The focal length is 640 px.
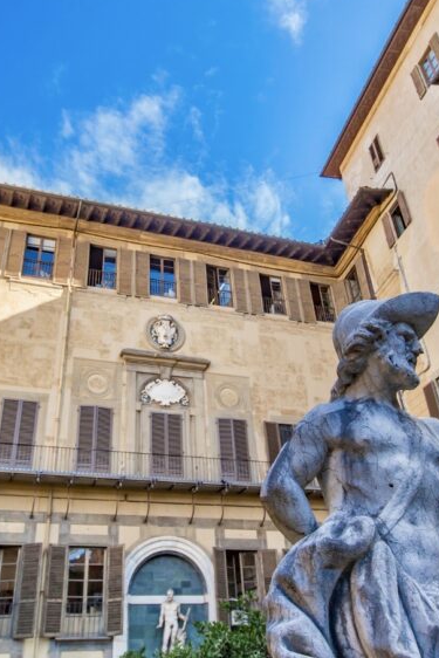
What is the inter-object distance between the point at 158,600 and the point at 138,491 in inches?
96.4

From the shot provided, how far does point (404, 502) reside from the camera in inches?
85.0

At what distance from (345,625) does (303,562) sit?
22cm

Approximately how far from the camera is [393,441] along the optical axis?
7.52 feet

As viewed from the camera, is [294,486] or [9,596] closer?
[294,486]

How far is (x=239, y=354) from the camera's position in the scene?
18876 mm

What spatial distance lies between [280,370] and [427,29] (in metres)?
10.3

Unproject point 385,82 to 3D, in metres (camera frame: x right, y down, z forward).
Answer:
(5.00, -7.44, 19.06)

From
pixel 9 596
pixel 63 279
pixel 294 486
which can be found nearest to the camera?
pixel 294 486

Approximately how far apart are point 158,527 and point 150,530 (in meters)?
0.22

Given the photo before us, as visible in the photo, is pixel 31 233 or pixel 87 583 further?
pixel 31 233

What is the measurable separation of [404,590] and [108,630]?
1341cm

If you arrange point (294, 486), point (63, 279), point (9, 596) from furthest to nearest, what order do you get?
point (63, 279)
point (9, 596)
point (294, 486)

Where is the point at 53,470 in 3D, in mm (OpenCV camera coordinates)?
(-3914, 3298, 14986)

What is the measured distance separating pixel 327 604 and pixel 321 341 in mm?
18300

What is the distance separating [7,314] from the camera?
16786 millimetres

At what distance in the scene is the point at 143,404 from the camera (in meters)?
17.0

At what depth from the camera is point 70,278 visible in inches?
709

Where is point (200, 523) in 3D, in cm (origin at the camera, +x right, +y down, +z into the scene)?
(-47, 474, 1578)

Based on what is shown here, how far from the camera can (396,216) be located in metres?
18.1

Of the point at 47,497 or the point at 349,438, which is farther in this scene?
the point at 47,497

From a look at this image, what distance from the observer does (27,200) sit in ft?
59.9

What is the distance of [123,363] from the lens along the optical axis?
17.3 m
